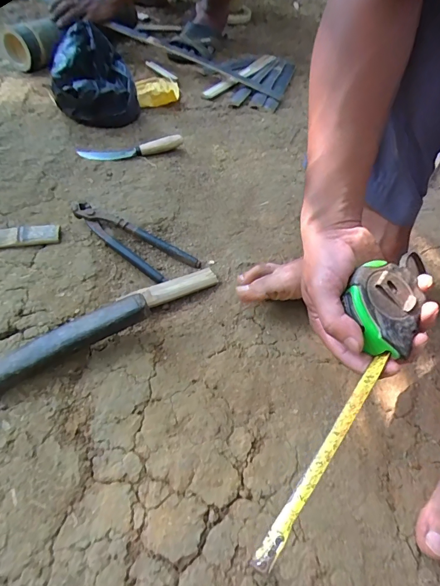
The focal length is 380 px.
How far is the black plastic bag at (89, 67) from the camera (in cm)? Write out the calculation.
Opposite edges: (91, 23), (91, 127)
Physical size parallel to the image plane ≈ 21.6 cm
Size in pixels = 127 - 23 = 104 px
Distance = focal length · physical size / size in pixels = 380 · 21.6 / 104 = 78.9 cm
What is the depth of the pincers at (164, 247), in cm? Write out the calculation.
Opposite edges: (75, 205), (197, 268)
Physical size parallel to the image plane ≈ 21.1 cm
Size in pixels = √((197 - 75)² + (268 - 205)²) = 137 px
Distance = focal length · physical size / size in pixels = 380 · 21.1 / 137 = 58.5 cm
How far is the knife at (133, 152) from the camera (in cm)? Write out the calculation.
Opposite edges: (80, 157), (183, 140)
Physical size parallel to the image plane ≈ 20.6 cm
Size in pixels = √((183 - 80)² + (157 - 140)²) = 104 px
Distance = focal length · physical size / size in pixels = 380 · 20.6 / 104 = 75.3 cm
